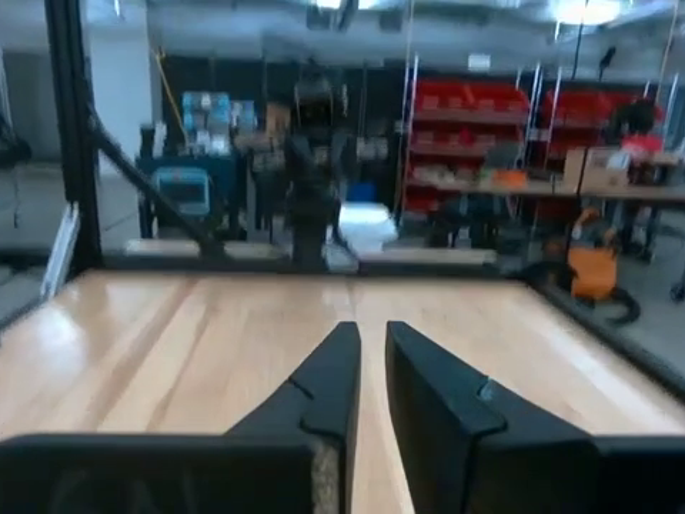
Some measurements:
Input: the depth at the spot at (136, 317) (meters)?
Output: 0.57
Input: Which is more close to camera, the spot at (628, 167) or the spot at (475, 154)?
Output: spot at (628, 167)
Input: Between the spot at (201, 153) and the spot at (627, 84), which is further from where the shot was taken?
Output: spot at (627, 84)
